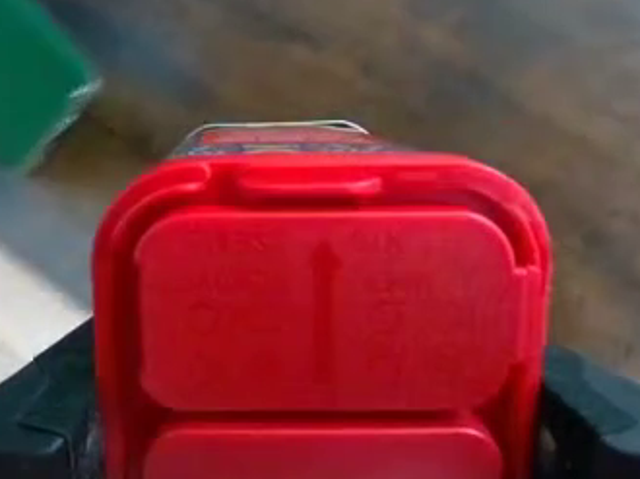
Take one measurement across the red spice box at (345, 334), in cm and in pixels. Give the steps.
Physical span ≈ 4.8 cm
Edges: (96, 334), (545, 334)
Apparent span = 545 - 96 = 449 px
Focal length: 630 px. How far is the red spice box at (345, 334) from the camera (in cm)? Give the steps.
Distance from the camera = focal length × physical span / apparent span = 630 × 4.8 / 449 = 6.7 cm
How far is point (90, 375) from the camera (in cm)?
7.1
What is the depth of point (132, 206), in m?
0.067
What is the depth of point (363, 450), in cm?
6.6
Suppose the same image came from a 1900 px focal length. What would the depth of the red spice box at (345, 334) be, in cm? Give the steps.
Distance from the camera = focal length × physical span / apparent span = 1900 × 4.8 / 449 = 20.3 cm
